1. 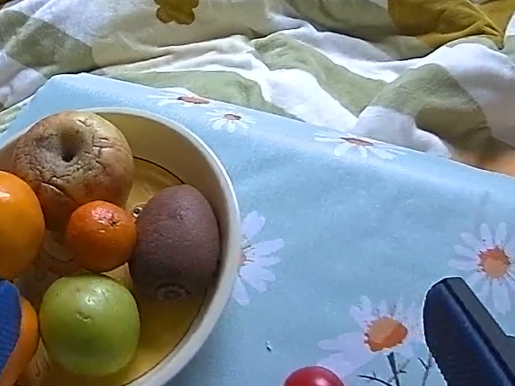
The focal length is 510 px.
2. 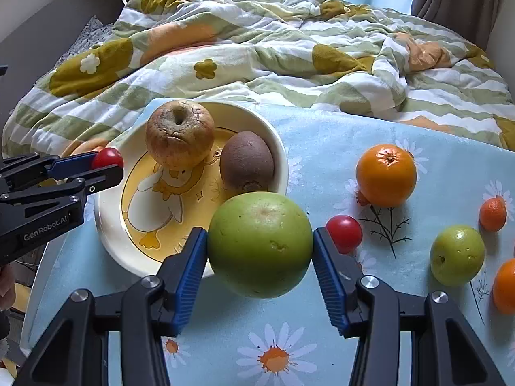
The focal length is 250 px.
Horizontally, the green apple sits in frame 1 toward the left.
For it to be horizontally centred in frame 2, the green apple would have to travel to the left.
